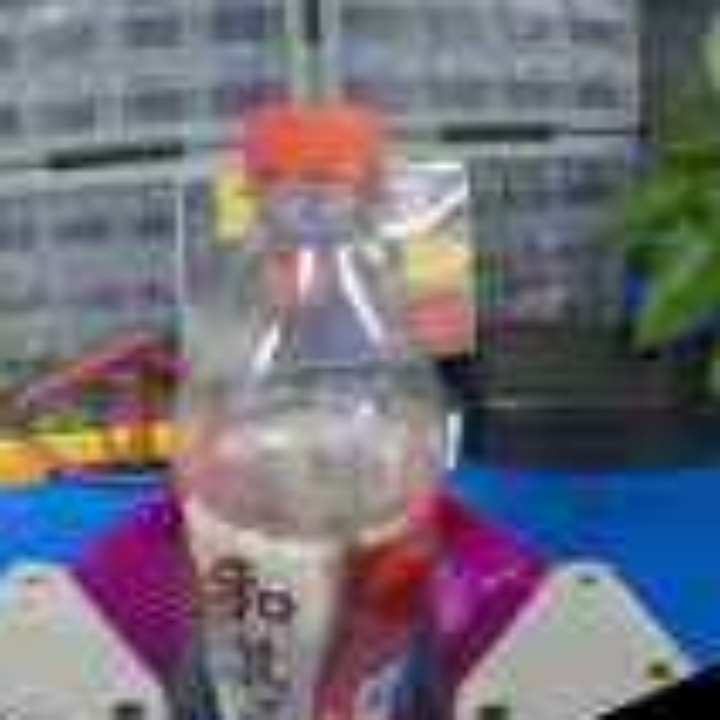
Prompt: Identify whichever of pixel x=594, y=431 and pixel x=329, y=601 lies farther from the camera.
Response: pixel x=594, y=431

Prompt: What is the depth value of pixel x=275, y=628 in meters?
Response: 0.110 m

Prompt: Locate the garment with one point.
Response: not visible

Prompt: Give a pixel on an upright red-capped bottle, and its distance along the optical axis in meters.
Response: x=309, y=444, 0.097 m

